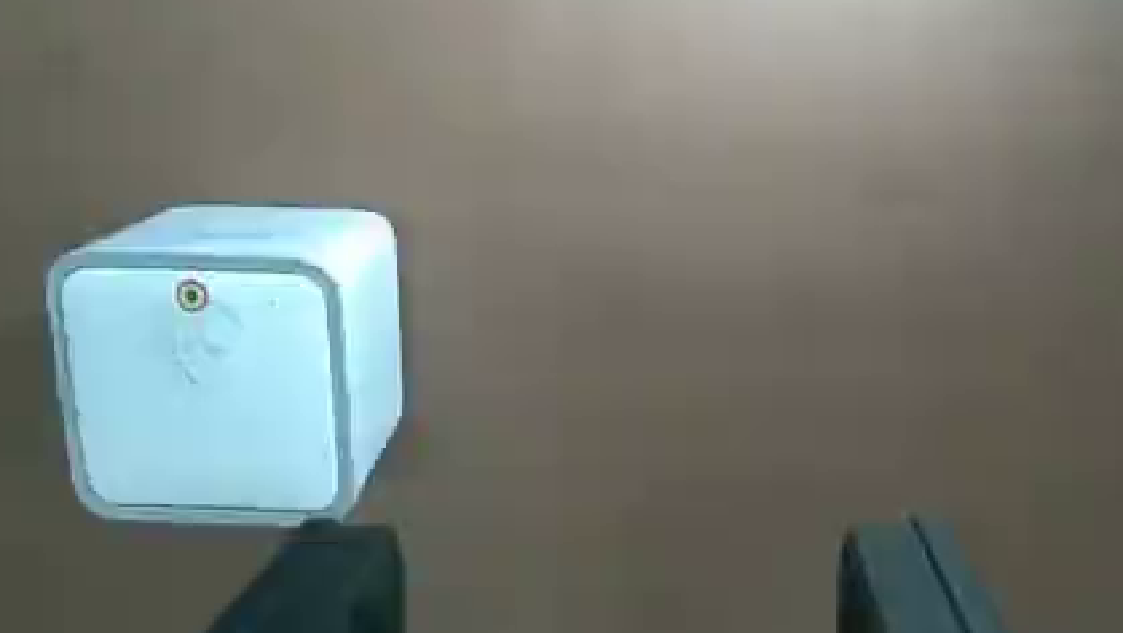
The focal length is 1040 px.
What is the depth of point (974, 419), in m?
0.65
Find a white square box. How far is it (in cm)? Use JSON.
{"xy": [223, 333], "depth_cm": 51.6}
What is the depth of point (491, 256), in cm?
62.7
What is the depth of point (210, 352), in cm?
51.8
